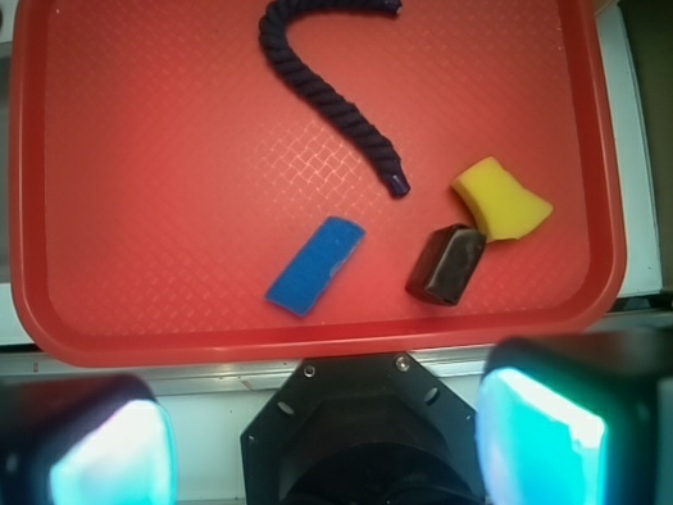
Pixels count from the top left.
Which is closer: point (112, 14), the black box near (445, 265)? Should be the black box near (445, 265).
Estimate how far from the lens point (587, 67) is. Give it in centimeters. That's 29.5 cm.
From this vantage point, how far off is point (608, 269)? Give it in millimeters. 284 mm.
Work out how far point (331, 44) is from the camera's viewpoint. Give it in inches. Depth: 11.7 in.
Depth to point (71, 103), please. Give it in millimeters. 285 mm, roughly.
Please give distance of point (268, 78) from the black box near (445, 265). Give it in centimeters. Best guess: 17.7 cm.
